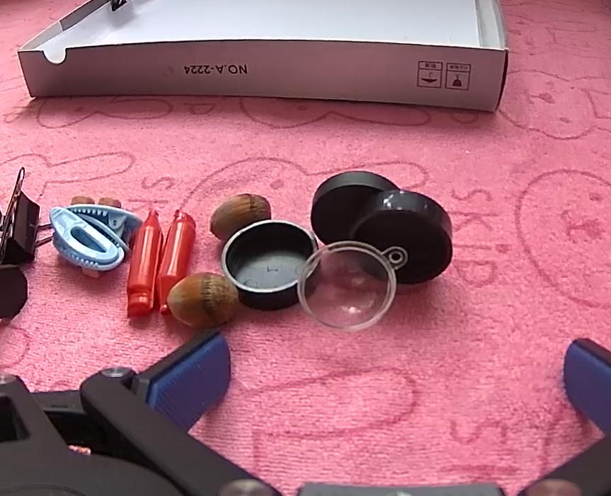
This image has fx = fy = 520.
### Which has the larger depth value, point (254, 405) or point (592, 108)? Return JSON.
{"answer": "point (592, 108)"}

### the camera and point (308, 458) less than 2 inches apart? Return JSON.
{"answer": false}

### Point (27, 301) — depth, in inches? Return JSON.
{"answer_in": 7.7}

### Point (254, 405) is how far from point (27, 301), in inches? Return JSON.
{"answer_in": 4.3}

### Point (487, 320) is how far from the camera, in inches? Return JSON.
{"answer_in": 6.6}

